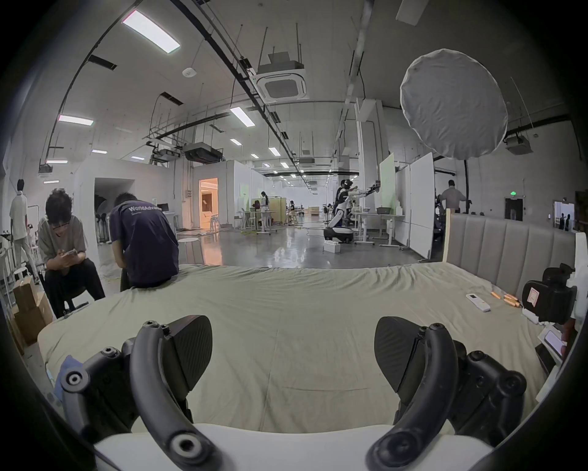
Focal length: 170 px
Question: quick check: pixel [405, 258] or pixel [319, 242] closer to cam?
A) pixel [405, 258] B) pixel [319, 242]
Answer: A) pixel [405, 258]

Question: How far away does pixel [199, 296] sit from the point where this was shot?
A) 0.67 meters B) 1.24 meters
Answer: A) 0.67 meters

Question: Compute the norm of the vector from pixel [326, 387] to pixel [305, 207].
A) 11.53 meters B) 6.80 meters
Answer: B) 6.80 meters

Question: How far is pixel [305, 207] from me, looking through this camera?
A) 6.90 meters B) 3.61 meters
Answer: A) 6.90 meters

Question: Depth of pixel [260, 93] from the viewer?
A) 2.73 meters B) 1.31 meters C) 5.69 meters D) 0.63 meters
Answer: A) 2.73 meters

Question: If I'm looking through this camera, how far away is pixel [350, 89]?
A) 1.82 meters B) 12.88 meters C) 3.49 meters D) 6.71 meters
Answer: C) 3.49 meters

